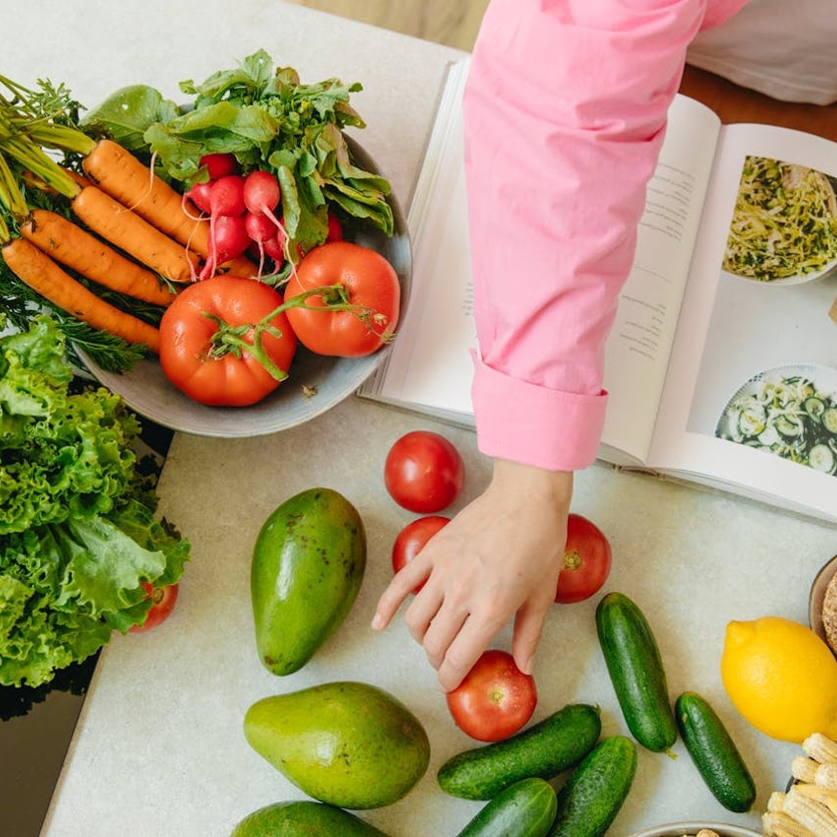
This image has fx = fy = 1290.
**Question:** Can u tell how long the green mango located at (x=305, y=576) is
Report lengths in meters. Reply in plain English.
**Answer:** 0.123 m.

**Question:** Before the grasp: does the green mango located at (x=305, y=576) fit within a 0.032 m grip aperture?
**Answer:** No

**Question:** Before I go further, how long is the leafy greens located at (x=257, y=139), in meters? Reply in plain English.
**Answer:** around 0.188 m

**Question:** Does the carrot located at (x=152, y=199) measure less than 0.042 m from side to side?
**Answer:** Yes

